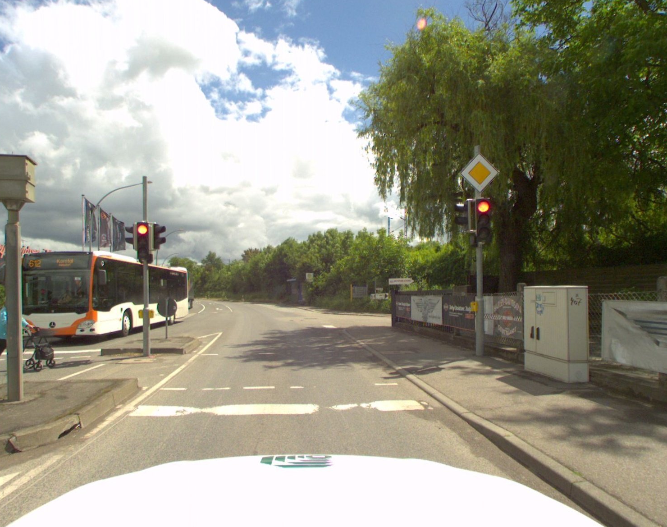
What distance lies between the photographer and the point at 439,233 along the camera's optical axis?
20.3m

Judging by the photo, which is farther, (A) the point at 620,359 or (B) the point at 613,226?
(B) the point at 613,226

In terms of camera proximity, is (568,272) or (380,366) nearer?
(380,366)

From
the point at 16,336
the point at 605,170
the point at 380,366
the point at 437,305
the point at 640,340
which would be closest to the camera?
the point at 16,336

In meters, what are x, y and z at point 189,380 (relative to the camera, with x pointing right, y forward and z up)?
(-2.54, 7.30, -2.01)

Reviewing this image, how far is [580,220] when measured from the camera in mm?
17375

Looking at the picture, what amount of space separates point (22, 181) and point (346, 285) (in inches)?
1423

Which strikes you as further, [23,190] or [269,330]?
[269,330]

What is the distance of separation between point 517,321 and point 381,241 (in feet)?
91.1

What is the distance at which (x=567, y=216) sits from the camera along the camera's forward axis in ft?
57.3

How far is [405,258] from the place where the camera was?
124ft

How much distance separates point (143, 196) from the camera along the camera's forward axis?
33.1 feet

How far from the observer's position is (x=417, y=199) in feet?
57.3

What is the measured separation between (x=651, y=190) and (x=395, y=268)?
19.0 metres

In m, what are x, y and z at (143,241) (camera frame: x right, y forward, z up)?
(-4.48, 9.87, 0.51)

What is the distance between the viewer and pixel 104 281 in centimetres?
1318

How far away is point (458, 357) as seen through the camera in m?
8.95

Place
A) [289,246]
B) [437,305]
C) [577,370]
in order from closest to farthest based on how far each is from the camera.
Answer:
[577,370] < [437,305] < [289,246]

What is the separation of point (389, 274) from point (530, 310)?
2872cm

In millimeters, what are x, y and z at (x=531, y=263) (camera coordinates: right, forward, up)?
(9272, 21956, -57)

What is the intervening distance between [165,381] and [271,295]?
6045cm

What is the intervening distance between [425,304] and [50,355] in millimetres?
10159

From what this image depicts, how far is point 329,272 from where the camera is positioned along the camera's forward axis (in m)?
46.4
